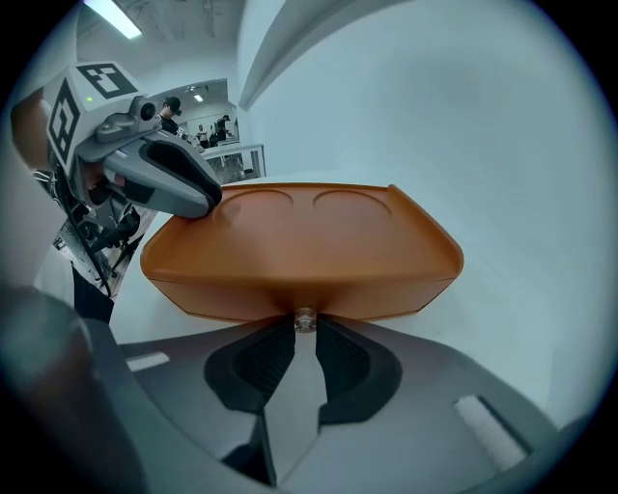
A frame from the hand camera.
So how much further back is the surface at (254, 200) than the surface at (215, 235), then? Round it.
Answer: Roughly 0.03 m.
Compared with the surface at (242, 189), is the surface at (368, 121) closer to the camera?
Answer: no
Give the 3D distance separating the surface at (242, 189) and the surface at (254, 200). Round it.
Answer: Straight line: 0.03 m.
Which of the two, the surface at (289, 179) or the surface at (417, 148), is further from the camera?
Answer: The surface at (289, 179) is the farther one.
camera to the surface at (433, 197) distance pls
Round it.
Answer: That's 0.27 m.
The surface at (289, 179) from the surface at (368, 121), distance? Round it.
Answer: Approximately 0.31 m.
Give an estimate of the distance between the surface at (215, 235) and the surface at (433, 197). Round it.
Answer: Estimated: 0.42 m.
